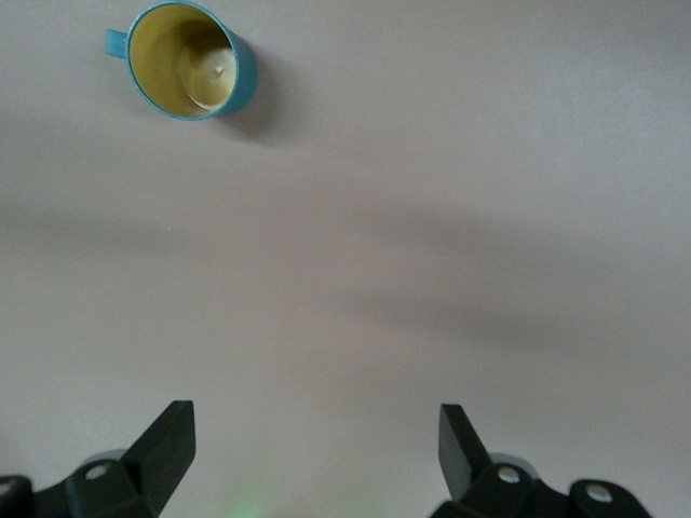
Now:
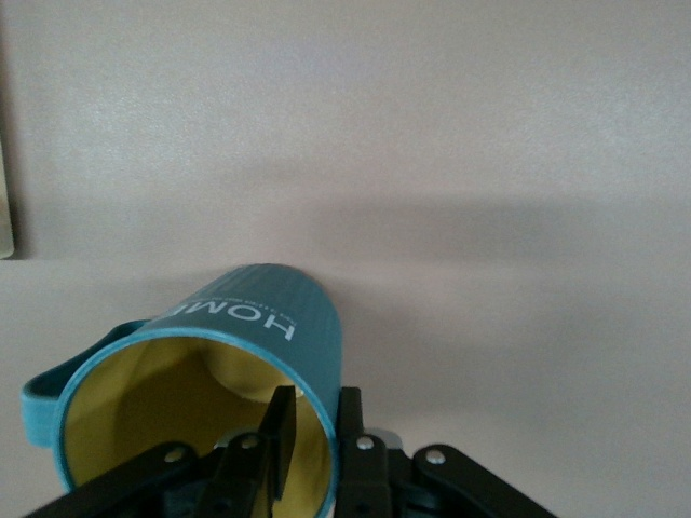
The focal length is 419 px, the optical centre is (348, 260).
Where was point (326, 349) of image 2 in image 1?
[243, 58]
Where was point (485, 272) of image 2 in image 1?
[337, 62]
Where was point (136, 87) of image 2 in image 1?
out of view
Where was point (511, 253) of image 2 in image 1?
[351, 54]
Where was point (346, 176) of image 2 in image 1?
out of view
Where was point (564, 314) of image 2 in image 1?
[374, 97]
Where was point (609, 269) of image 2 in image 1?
[400, 76]
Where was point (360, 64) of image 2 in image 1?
out of view
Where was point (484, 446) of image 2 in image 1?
[323, 165]
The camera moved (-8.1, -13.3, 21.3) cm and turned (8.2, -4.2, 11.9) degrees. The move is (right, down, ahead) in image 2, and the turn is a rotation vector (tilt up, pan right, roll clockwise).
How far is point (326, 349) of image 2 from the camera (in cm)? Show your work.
In image 1: (243, 58)
Lens distortion: small
With the camera's turn undone = (243, 58) rotated by (-8.2, 4.2, -11.9) degrees = (249, 151)
Parallax in y = 151 - 349 = -198 px
Pixels from centre = 151 - 260 = -109 px
Depth = (focal length × move down - pixels from centre × move ahead) / parallax = (419 × (-13.3) - (-109) × 21.3) / (-198) = (-5572.7 - (-2321.7)) / (-198) = -3251 / (-198) = 16.4 cm
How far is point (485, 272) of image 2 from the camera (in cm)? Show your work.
In image 1: (337, 62)
Lens distortion: small
With the camera's turn undone = (337, 62) rotated by (-8.2, 4.2, -11.9) degrees = (335, 134)
Parallax in x = 335 - 485 = -150 px
Pixels from centre = 335 - 348 = -13 px
Depth = (focal length × move right - pixels from centre × move ahead) / parallax = (419 × (-8.1) - (-13) × 21.3) / (-150) = (-3393.9 - (-276.9)) / (-150) = -3117 / (-150) = 20.8 cm
